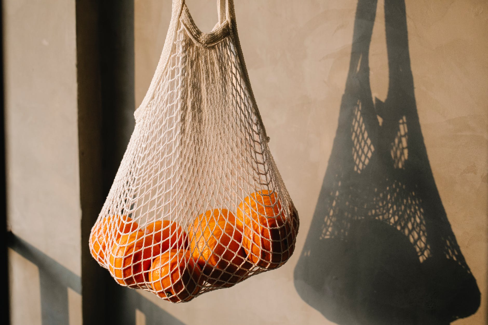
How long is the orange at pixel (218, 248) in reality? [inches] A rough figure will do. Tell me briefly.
The maximum extent of the orange at pixel (218, 248) is roughly 4 in.
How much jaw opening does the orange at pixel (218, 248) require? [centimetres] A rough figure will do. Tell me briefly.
The span of the orange at pixel (218, 248) from edge to edge is 6 cm.
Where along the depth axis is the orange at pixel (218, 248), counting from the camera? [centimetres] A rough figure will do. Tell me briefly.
From the lens, the orange at pixel (218, 248) is about 48 cm away.
